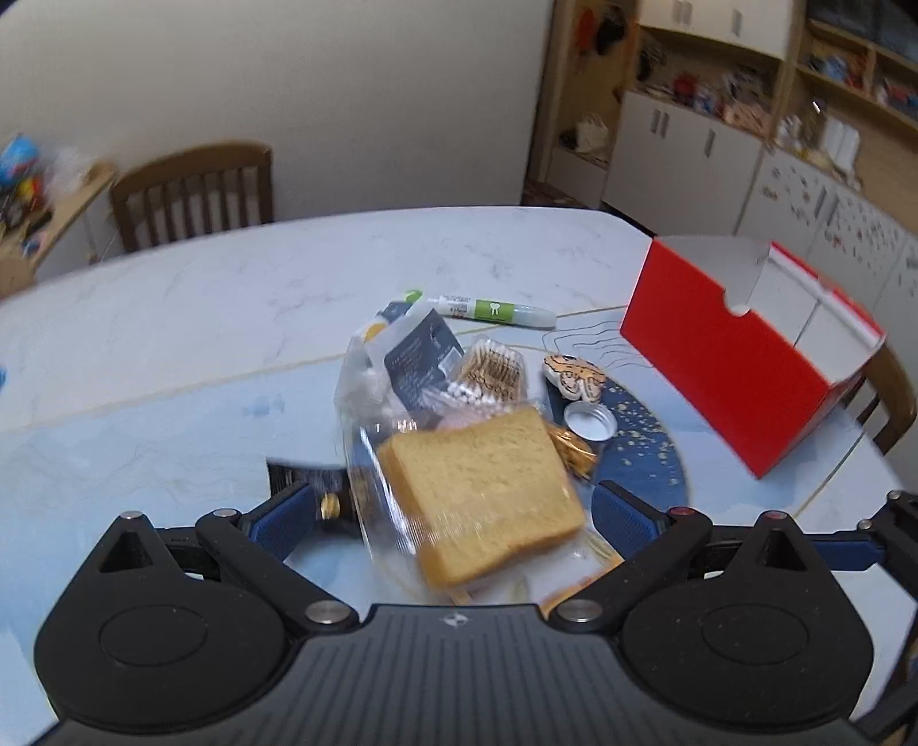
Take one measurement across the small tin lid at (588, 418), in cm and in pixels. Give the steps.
Actual size ≈ 4.1 cm
Edge pixels: (569, 404), (613, 437)
Size in pixels = √((613 − 569)² + (437 − 404)²) = 55 px
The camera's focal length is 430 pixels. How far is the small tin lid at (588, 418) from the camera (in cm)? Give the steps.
Depth = focal length × actual size ÷ size in pixels = 430 × 4.1 ÷ 55 = 32.1 cm
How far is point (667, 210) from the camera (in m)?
2.114
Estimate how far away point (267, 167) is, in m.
0.913
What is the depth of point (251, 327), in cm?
37.0
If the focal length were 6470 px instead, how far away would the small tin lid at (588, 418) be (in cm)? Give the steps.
Depth = focal length × actual size ÷ size in pixels = 6470 × 4.1 ÷ 55 = 482.3 cm
